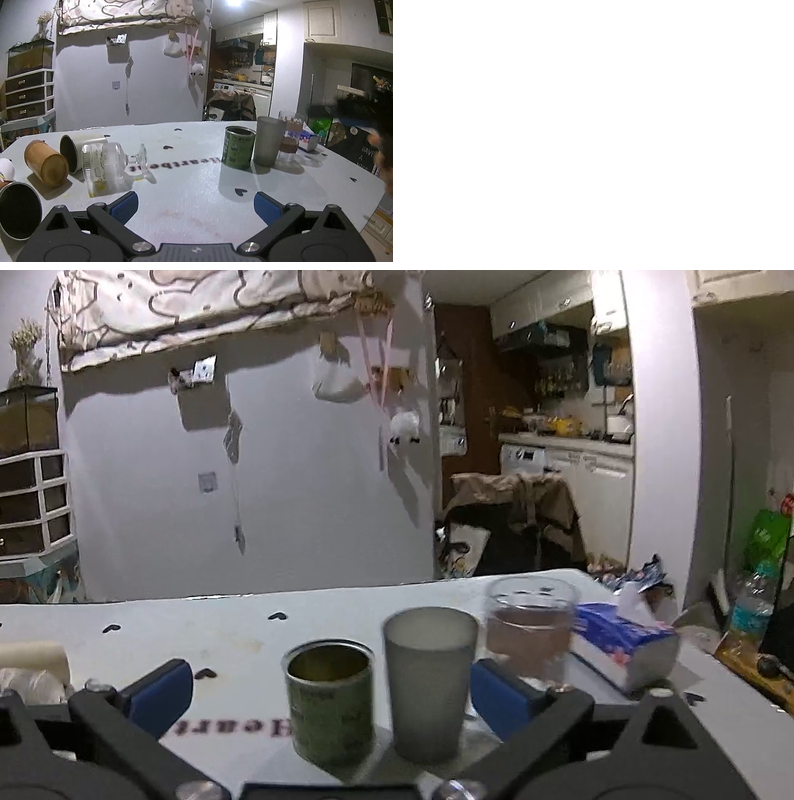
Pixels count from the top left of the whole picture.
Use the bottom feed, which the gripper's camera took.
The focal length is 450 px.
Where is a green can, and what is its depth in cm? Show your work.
Position in the image: (330, 701)
Edge pixels: (288, 706), (373, 704)
Apparent size = √((373 - 288)² + (706 - 704)²) = 85 px
True size ≈ 6.5 cm
Depth = focal length × true size / apparent size = 450 × 6.5 / 85 = 34.4 cm
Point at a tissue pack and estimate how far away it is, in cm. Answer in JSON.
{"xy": [621, 641], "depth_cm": 36.4}
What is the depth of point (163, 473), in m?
1.244
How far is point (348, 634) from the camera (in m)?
0.561
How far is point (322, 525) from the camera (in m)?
1.304
